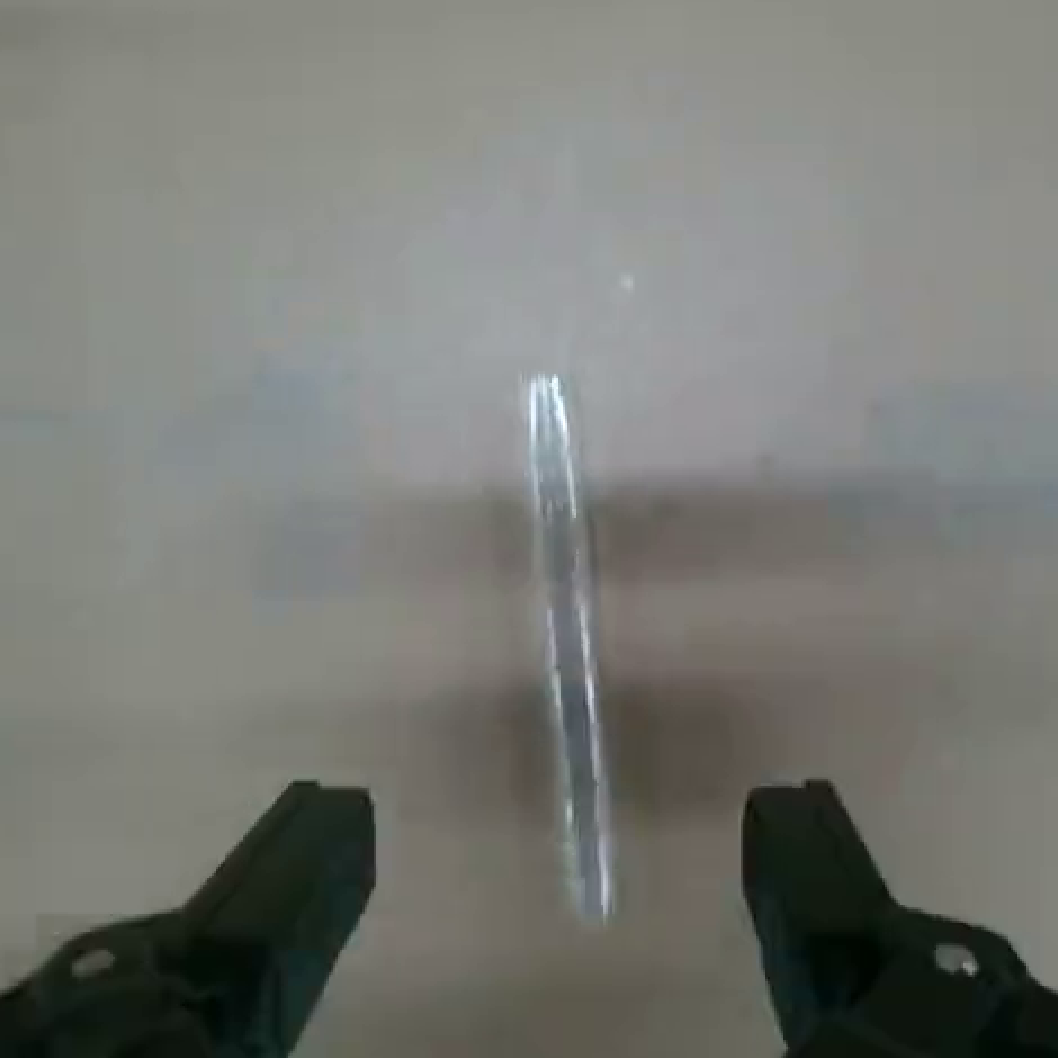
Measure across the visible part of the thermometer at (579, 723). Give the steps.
Real size: about 18.2 cm
Edges: (544, 375), (600, 919)
Size in pixels = sqrt((600 - 544)^2 + (919 - 375)^2) = 547 px
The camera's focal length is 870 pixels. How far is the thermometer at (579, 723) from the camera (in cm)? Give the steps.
Distance = focal length * real size / size in pixels = 870 * 18.2 / 547 = 28.9 cm
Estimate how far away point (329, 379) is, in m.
0.274
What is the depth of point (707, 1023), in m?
0.299
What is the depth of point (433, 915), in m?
0.293
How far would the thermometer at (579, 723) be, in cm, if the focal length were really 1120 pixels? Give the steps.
Distance = focal length * real size / size in pixels = 1120 * 18.2 / 547 = 37.3 cm
